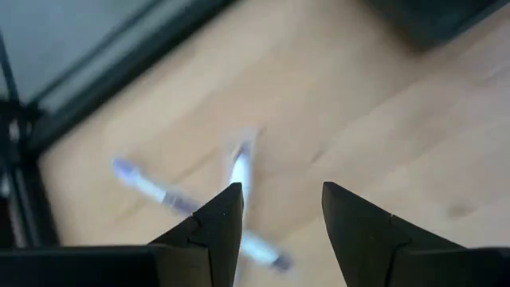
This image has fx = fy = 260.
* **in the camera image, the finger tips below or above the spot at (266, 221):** above
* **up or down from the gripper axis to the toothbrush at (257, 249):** down
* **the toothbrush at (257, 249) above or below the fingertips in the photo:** below
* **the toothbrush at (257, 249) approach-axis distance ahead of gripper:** 0.059 m
